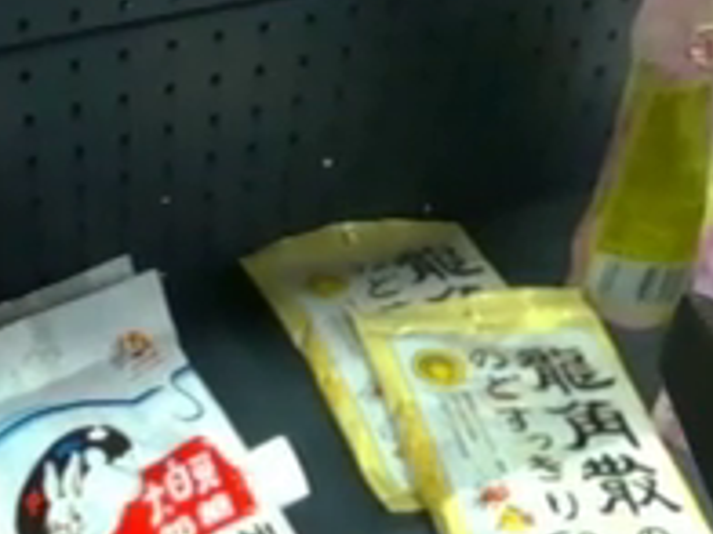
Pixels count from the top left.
### Tell me how far into the scene the surface at x=267, y=492 sits, measured from the camera. A rough figure will do.
54 cm.

### Between the surface at x=118, y=412 and the surface at x=176, y=212, which is further from where the shot was taken?
The surface at x=176, y=212.

### Is the surface at x=314, y=59 more distant from the camera than 120 cm? Return a boolean.
False

